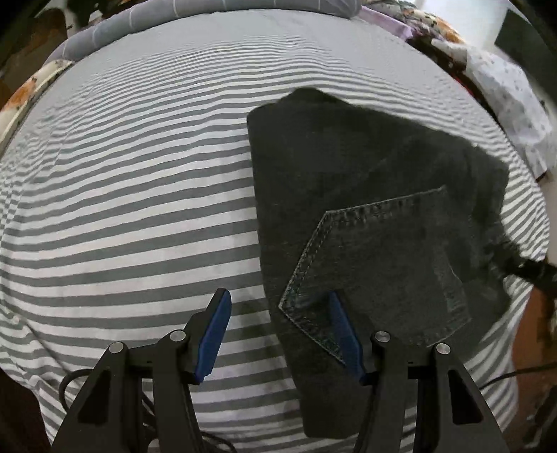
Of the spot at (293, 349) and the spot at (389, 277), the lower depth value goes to the spot at (293, 349).
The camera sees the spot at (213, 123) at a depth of 7 inches.
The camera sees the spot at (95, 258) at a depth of 5 inches.
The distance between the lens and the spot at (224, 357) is 4 inches.
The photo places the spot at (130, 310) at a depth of 4 inches.
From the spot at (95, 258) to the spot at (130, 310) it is 2 inches.
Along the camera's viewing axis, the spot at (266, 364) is 4 inches out.
